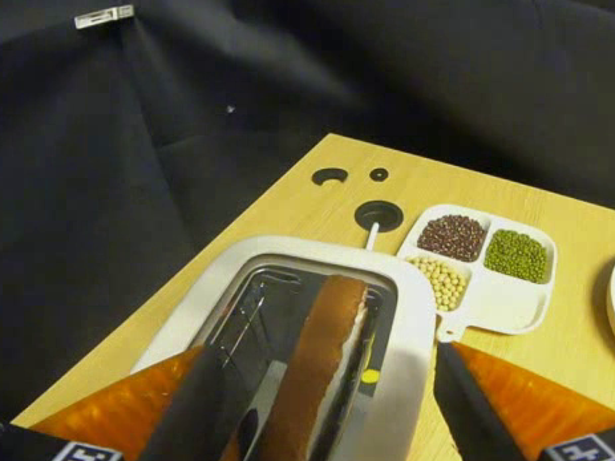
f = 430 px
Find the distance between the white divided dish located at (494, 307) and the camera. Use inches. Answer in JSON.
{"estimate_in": 15}
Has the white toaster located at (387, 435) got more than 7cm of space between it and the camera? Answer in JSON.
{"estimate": true}
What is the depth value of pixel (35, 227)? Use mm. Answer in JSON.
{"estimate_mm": 601}
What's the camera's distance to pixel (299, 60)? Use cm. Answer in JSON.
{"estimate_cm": 61}
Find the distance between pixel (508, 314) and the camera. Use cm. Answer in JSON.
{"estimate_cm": 36}
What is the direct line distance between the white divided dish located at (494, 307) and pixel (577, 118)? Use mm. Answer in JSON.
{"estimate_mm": 311}
